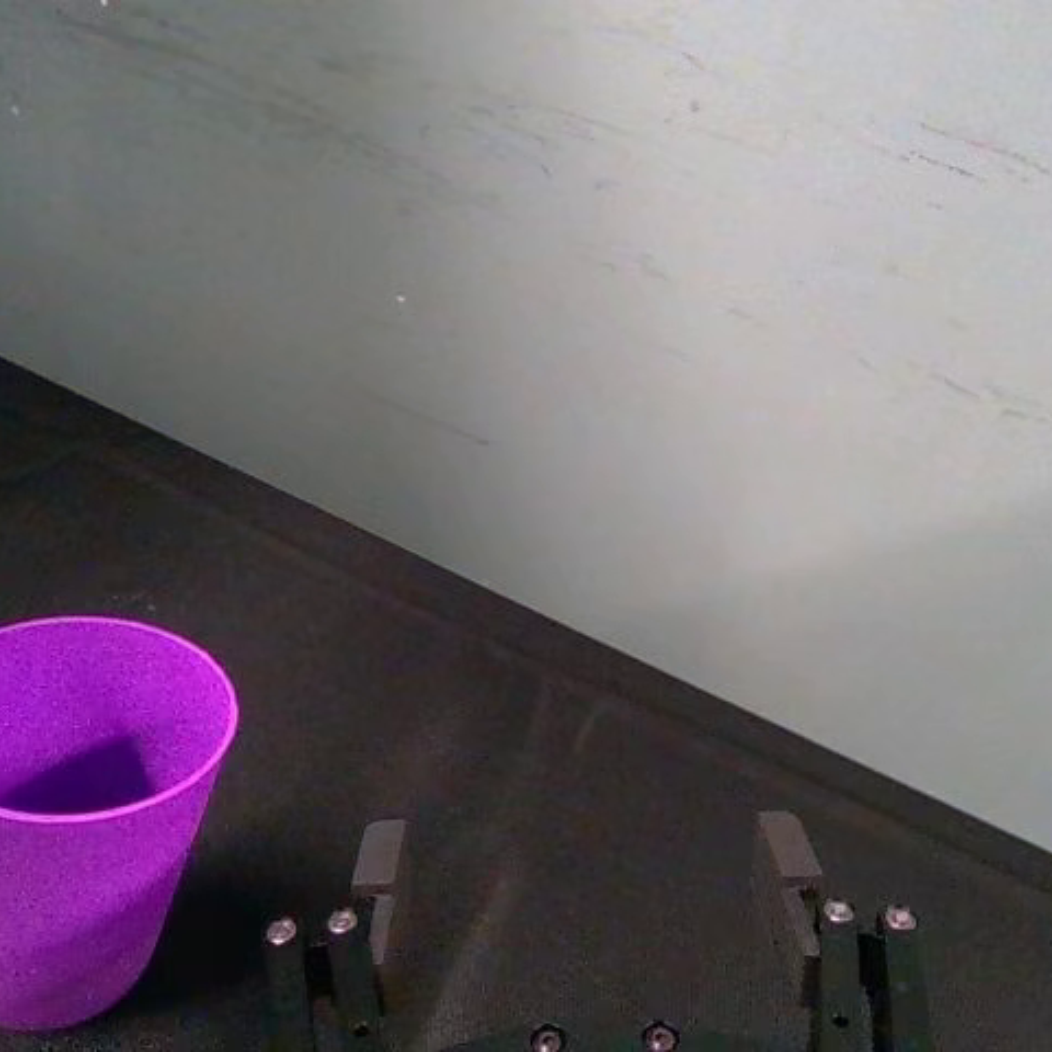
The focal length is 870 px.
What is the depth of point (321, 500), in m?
0.806
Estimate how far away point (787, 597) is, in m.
0.691
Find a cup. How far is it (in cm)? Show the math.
Location: (64, 739)
Edge pixels: (45, 622), (129, 987)
Apparent size = √((129 - 45)² + (987 - 622)²) = 375 px
True size ≈ 9.3 cm
Distance from the camera = focal length · true size / apparent size = 870 · 9.3 / 375 = 21.6 cm
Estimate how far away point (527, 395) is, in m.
0.703
